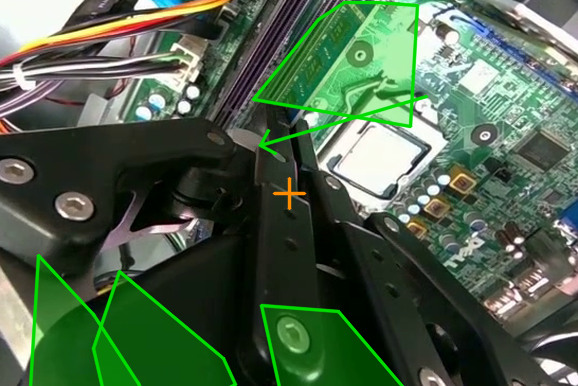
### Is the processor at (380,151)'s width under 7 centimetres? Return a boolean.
True

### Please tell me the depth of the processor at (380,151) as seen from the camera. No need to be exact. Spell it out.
Twenty-one centimetres.

